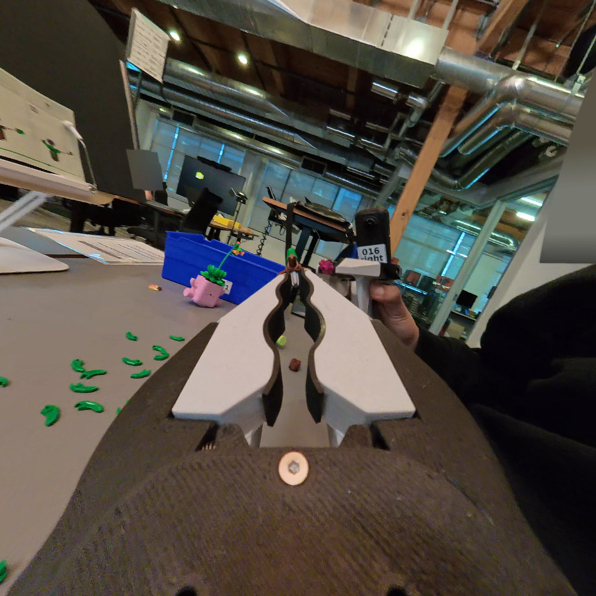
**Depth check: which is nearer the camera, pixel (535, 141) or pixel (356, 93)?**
pixel (535, 141)

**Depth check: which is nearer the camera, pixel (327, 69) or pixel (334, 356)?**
pixel (334, 356)

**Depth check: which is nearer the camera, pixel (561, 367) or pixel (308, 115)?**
pixel (561, 367)

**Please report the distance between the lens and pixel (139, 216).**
Close to 243 cm.

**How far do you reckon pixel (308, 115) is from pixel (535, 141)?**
Roughly 331 cm in a straight line.

